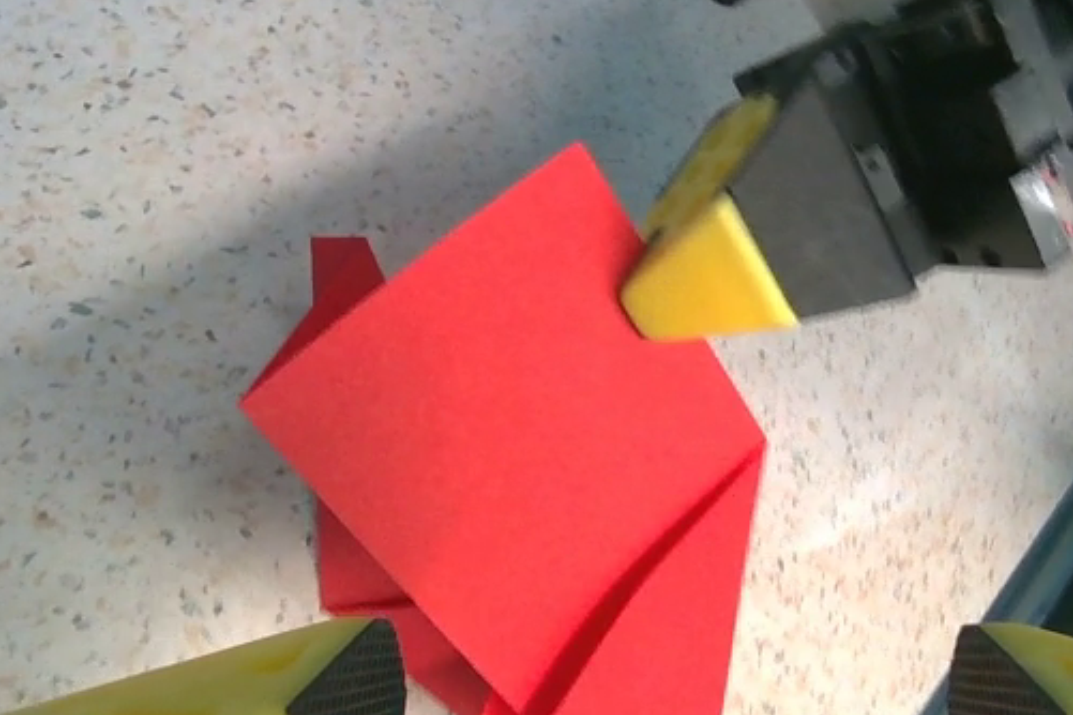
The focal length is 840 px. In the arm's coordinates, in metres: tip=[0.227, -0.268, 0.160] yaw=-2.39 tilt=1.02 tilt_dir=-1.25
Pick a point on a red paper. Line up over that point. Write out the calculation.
Red paper: at (532, 476)
Going straight down, the gripper lands at: (338, 688)
Offset right in the picture ≈ 0.022 m
Offset up in the picture ≈ 0.045 m
Picture right, in the arm's axes = (cos(yaw), sin(yaw)) = (cos(-2.39), sin(-2.39)) = (-0.731, -0.683)
Picture up, in the arm's axes = (-sin(yaw), cos(yaw)) = (0.683, -0.731)
Move = offset right × picture right + offset up × picture up = 0.022 × (-0.731, -0.683) + 0.045 × (0.683, -0.731) = (0.015, -0.048) m
New position = tip + move = (0.227, -0.268) + (0.015, -0.048) = (0.242, -0.316) m
Distance to move = √(0.015² + (-0.048)²) = 0.050 m
Already lined up (within 0.02 m)? 0.050 ≥ 0.02, so no
